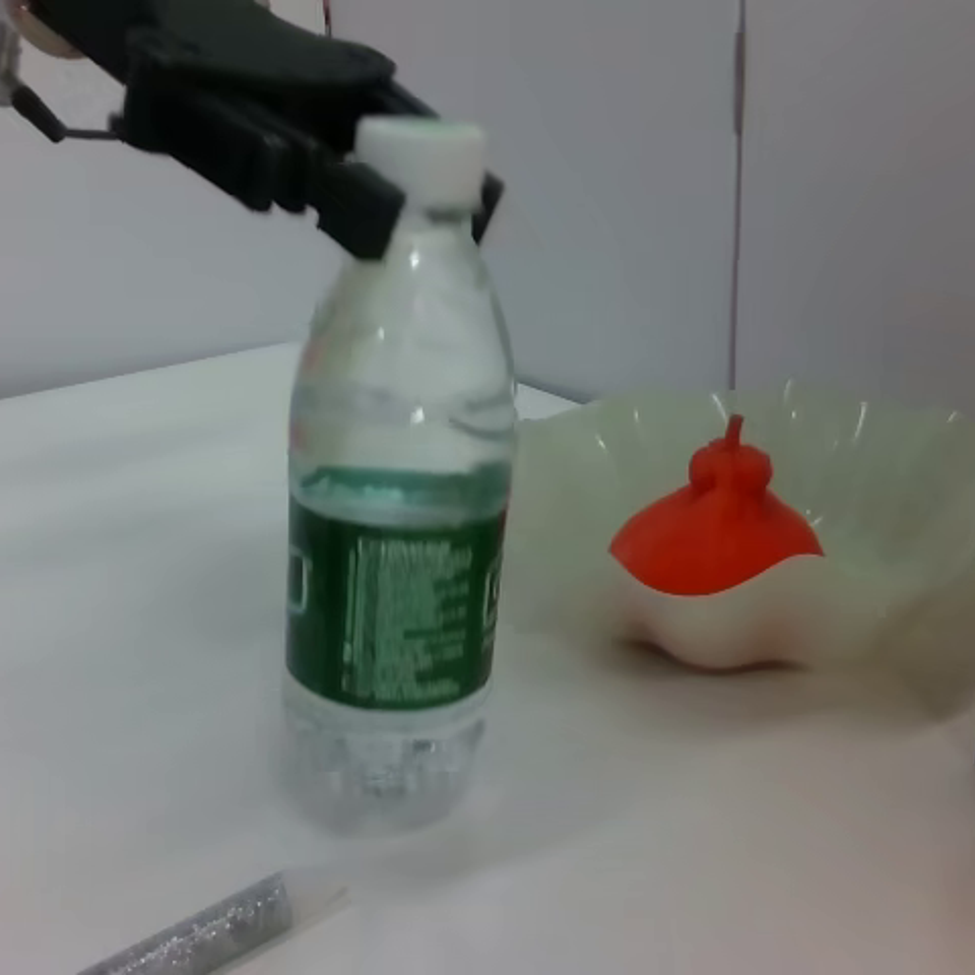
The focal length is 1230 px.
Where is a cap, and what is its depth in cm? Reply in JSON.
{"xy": [431, 157], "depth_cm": 30.6}
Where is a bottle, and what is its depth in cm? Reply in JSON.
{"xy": [405, 391], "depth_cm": 31.4}
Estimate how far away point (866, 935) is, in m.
0.32
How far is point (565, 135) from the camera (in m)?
0.72
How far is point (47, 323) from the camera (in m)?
0.89
